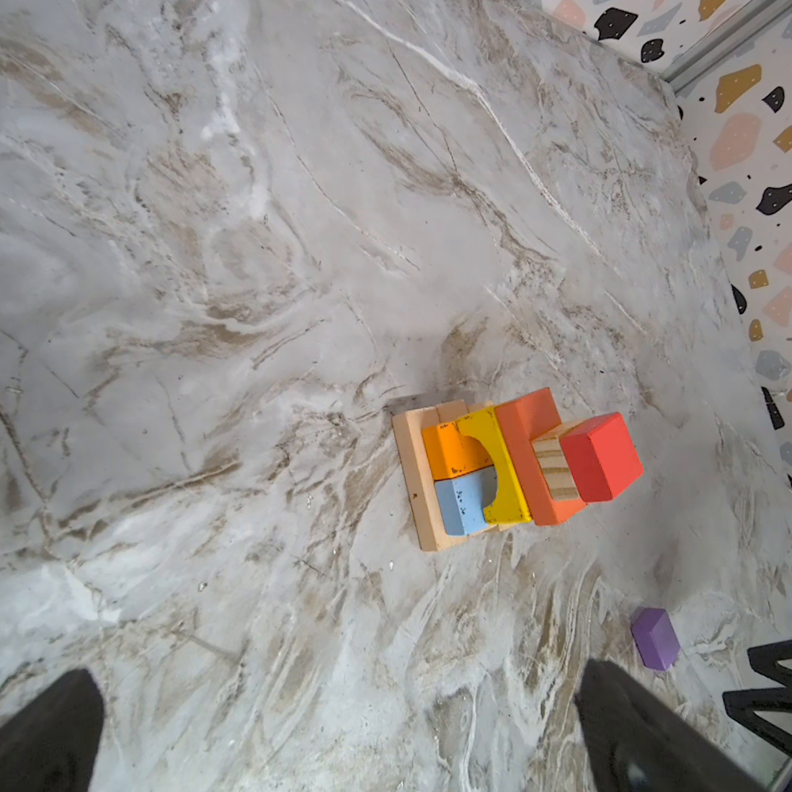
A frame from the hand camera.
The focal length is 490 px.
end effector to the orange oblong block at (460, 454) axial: 17.3 cm
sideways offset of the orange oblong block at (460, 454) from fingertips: right 6.6 cm
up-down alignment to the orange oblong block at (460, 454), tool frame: down 5.0 cm
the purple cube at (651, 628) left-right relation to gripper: right
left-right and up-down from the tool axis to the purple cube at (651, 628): right 22.5 cm; down 19.8 cm
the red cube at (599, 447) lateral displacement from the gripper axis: right 11.4 cm
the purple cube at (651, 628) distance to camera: 35.7 cm
